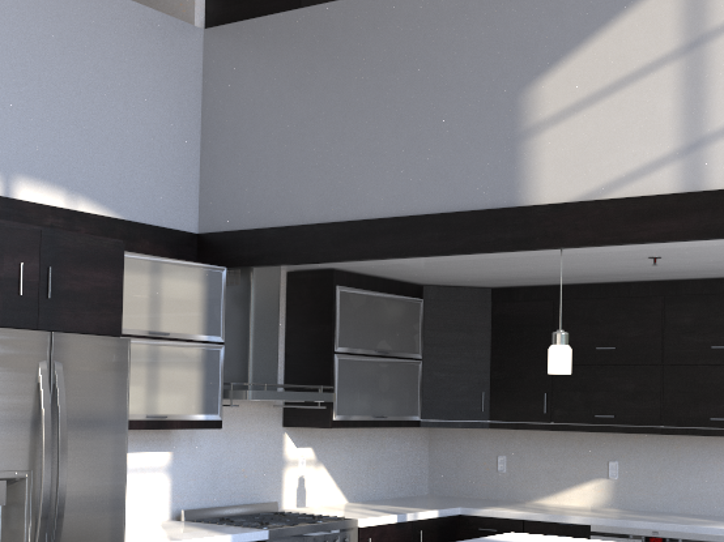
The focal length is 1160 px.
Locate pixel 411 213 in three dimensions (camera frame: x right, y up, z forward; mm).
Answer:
(231, 267, 5458)

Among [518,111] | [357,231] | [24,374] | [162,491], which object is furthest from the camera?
[162,491]

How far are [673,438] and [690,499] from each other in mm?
386

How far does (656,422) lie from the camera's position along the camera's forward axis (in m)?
6.69

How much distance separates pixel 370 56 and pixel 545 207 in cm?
126

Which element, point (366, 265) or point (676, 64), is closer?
point (676, 64)

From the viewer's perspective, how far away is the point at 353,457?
23.9 feet

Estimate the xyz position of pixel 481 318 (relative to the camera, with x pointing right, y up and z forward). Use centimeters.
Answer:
(77, -30, 742)

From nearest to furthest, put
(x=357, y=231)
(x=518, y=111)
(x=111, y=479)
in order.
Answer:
(x=111, y=479) → (x=518, y=111) → (x=357, y=231)

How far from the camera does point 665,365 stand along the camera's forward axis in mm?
6713

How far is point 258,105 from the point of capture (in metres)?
6.10

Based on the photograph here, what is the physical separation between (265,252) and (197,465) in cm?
122

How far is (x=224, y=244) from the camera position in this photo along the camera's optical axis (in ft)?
20.0

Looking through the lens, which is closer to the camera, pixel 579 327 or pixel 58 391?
pixel 58 391

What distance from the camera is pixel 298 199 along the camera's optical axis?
19.3 feet

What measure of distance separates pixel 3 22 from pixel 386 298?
2.72m

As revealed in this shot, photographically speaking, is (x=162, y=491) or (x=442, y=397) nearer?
(x=162, y=491)

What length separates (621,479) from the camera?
23.4ft

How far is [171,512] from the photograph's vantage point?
601cm

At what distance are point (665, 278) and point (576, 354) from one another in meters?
0.73

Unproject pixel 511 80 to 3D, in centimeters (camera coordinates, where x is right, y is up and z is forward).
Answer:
(67, 85, 521)

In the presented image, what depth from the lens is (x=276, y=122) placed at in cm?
601

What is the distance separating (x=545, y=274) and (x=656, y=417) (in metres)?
1.07
